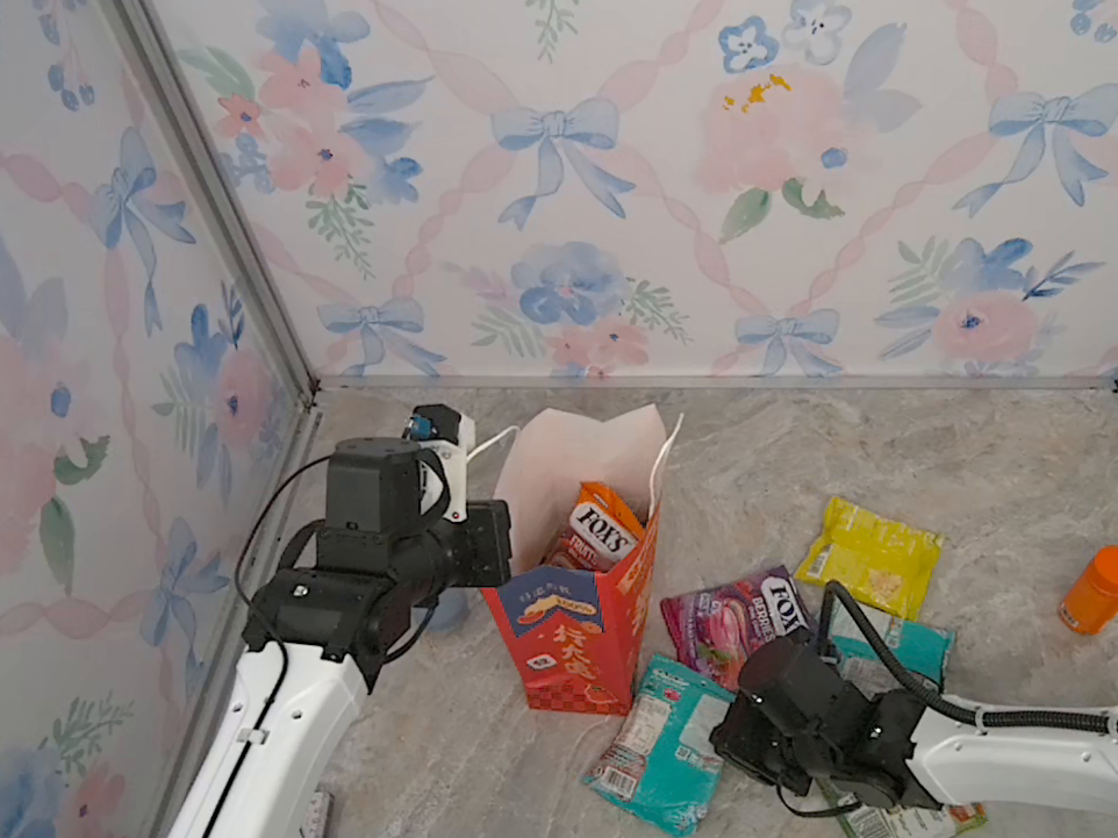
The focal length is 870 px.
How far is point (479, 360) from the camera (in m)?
1.242
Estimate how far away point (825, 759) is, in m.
0.700
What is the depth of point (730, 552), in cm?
105.7
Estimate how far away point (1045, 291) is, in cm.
115.6
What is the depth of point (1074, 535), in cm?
107.7
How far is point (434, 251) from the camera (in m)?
1.104
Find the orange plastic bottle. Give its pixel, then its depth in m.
(1110, 577), 0.915 m
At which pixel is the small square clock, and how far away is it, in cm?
(309, 837), 81.6 cm
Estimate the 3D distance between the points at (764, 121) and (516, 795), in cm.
77.3
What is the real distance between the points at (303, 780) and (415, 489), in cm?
20.2
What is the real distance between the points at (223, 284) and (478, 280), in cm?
30.8
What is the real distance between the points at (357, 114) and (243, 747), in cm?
74.8
